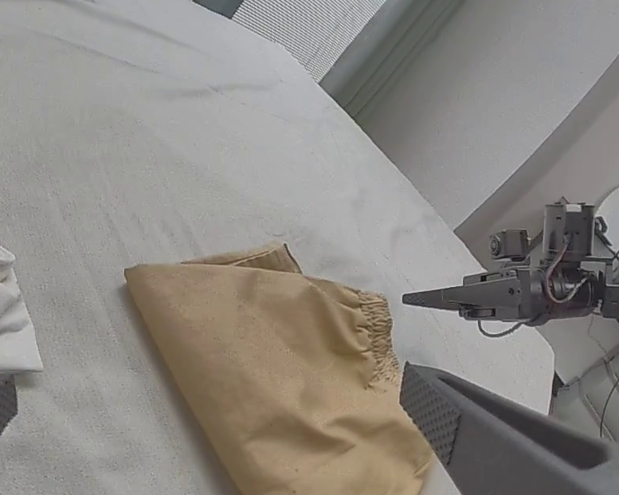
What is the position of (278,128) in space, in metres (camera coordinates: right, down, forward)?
(-0.053, -0.219, 0.748)

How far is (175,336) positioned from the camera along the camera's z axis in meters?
0.255

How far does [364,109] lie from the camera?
6.907 ft

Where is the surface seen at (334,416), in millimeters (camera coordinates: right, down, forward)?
(20, 114, 280)

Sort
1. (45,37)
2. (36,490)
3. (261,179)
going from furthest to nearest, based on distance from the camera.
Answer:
(261,179), (45,37), (36,490)

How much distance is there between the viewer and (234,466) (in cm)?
23.4

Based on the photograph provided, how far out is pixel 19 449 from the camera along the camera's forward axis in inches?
6.44

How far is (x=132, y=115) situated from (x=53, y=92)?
0.317 ft

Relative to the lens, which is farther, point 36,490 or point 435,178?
point 435,178

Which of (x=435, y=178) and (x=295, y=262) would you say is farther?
(x=435, y=178)

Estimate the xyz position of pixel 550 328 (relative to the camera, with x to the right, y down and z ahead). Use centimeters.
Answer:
(144.8, 51.2, 241.1)

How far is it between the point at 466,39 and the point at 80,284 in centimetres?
219.6

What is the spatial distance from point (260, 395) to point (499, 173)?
6.550 feet

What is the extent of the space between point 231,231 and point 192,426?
213 mm

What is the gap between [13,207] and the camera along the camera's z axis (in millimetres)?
238

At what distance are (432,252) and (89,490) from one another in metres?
0.826

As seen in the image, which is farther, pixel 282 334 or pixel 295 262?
pixel 295 262

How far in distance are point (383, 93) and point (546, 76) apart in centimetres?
81.3

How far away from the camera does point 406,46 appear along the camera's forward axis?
6.219 ft

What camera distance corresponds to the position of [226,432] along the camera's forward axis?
23.6cm

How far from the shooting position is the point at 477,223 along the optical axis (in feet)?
7.430

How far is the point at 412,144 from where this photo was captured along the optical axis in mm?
2118

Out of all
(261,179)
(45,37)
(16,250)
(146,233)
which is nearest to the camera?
(16,250)
